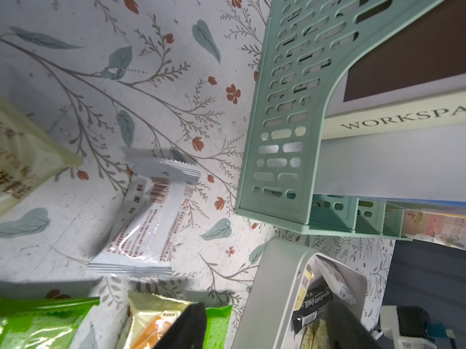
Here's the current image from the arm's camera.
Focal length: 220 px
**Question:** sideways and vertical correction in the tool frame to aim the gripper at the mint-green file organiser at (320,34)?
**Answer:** Right by 4.7 cm; up by 11.7 cm

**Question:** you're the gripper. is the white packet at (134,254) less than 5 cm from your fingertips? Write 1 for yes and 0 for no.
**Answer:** 0

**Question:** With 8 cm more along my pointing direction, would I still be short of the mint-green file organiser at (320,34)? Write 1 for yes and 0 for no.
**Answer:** 1

